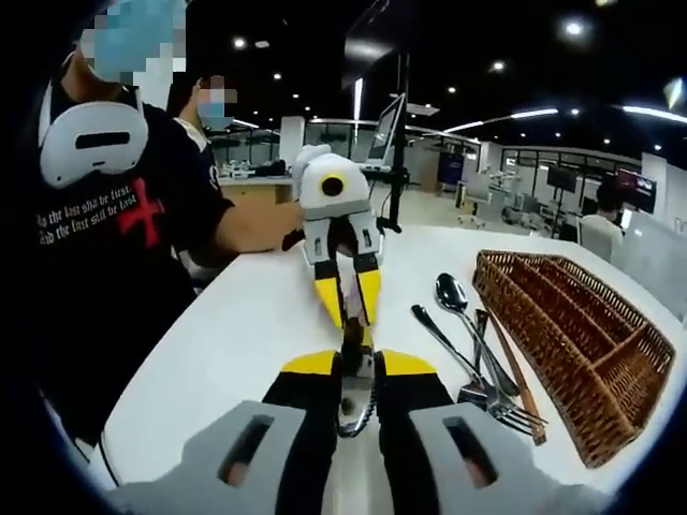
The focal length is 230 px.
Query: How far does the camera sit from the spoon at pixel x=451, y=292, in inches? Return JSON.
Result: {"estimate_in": 10.6}
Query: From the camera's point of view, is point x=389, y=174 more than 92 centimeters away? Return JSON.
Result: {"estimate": false}
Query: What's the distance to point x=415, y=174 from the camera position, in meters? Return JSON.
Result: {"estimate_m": 5.601}
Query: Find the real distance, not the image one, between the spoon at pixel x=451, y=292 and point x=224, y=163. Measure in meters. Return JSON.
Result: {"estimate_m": 6.768}
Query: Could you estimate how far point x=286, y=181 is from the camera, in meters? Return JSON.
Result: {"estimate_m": 1.802}
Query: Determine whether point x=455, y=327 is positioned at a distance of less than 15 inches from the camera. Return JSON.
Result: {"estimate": true}
